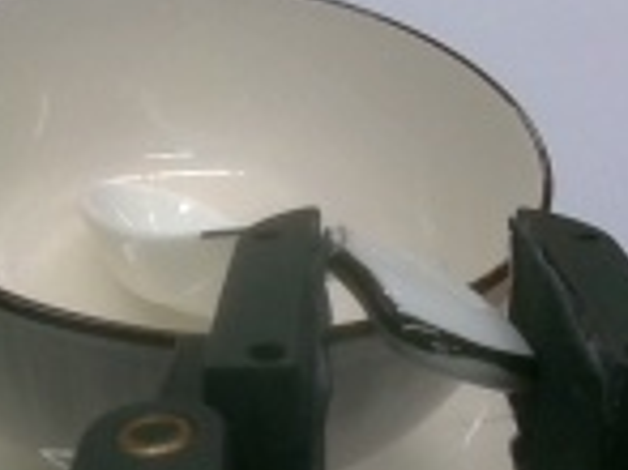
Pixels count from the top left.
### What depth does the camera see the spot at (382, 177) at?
8 in

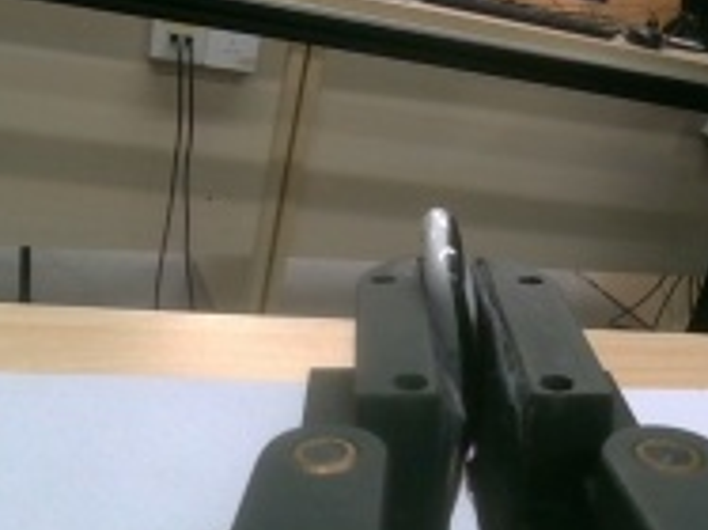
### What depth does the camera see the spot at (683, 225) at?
71 in

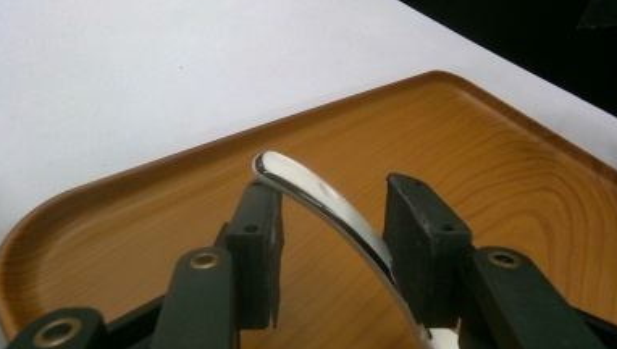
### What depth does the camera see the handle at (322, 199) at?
4 in

